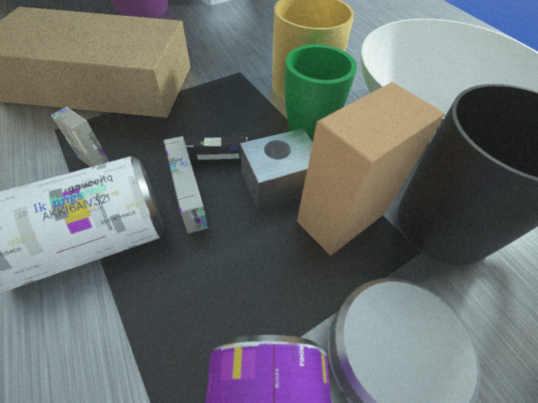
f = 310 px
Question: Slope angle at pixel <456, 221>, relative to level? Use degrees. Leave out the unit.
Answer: 87

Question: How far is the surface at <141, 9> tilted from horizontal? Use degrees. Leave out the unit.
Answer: 77

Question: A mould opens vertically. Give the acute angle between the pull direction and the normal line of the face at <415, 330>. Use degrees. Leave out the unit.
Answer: 0

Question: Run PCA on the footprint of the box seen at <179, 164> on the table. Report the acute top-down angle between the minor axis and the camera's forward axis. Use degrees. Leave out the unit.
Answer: 70

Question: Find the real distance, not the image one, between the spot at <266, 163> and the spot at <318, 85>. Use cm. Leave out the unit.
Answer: 7.9

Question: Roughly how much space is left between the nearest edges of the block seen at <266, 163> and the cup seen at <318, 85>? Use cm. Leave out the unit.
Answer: 1.3

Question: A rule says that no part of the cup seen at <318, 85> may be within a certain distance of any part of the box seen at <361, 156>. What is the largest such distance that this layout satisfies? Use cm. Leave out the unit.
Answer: 5.0

